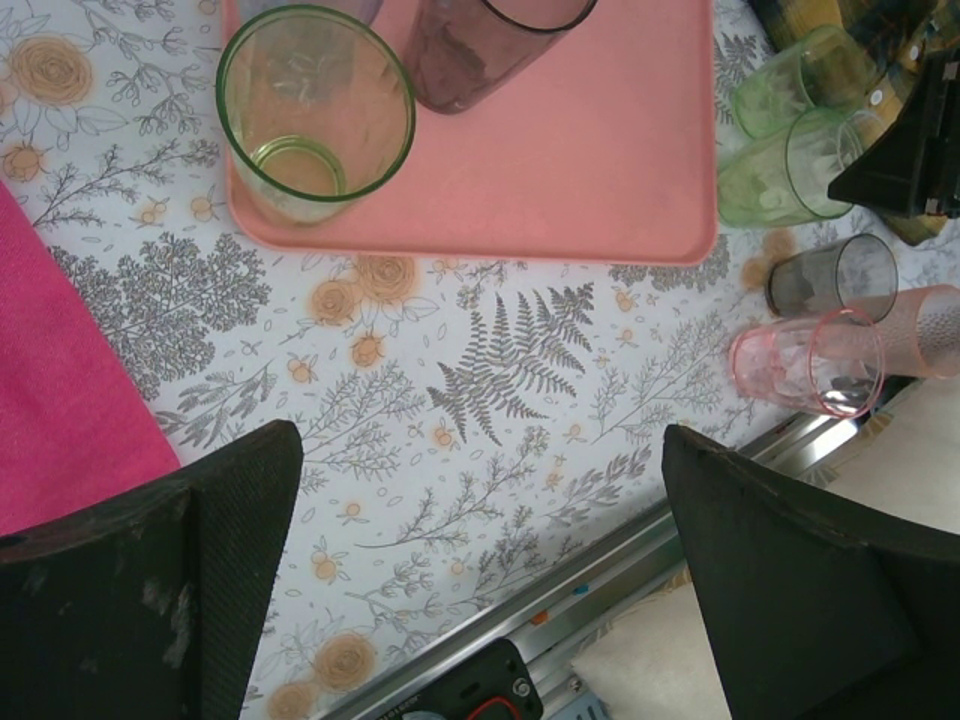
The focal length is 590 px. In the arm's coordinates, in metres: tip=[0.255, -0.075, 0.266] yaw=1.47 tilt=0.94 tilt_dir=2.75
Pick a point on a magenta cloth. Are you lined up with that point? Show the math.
Magenta cloth: at (81, 441)
Going straight down, the gripper lands at: (345, 396)
Error right in the image ~ -0.147 m
Error up in the image ~ -0.021 m
Image right, in the arm's axes = (cos(yaw), sin(yaw)) = (cos(1.47), sin(1.47)) = (0.101, 0.995)
Image up, in the arm's axes = (-sin(yaw), cos(yaw)) = (-0.995, 0.101)
Move = error right * image right + error up * image up = -0.147 * (0.101, 0.995) + (-0.021) * (-0.995, 0.101) = (0.006, -0.148) m
Goal = tip + move = (0.255, -0.075) + (0.006, -0.148) = (0.261, -0.223) m
Distance to move = sqrt(0.006**2 + (-0.148)**2) = 0.148 m
Lined up (within 0.02 m)? 0.148 >= 0.02, so no
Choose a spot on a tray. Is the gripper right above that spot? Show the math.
Tray: at (585, 161)
Going straight down, the gripper lands at: (345, 396)
Error right in the image ~ 0.184 m
Error up in the image ~ 0.179 m
Image right, in the arm's axes = (cos(yaw), sin(yaw)) = (cos(1.47), sin(1.47)) = (0.101, 0.995)
Image up, in the arm's axes = (-sin(yaw), cos(yaw)) = (-0.995, 0.101)
Move = error right * image right + error up * image up = 0.184 * (0.101, 0.995) + 0.179 * (-0.995, 0.101) = (-0.160, 0.201) m
Goal = tip + move = (0.255, -0.075) + (-0.160, 0.201) = (0.095, 0.126) m
Distance to move = sqrt((-0.160)**2 + 0.201**2) = 0.257 m
Lined up (within 0.02 m)? 0.257 >= 0.02, so no
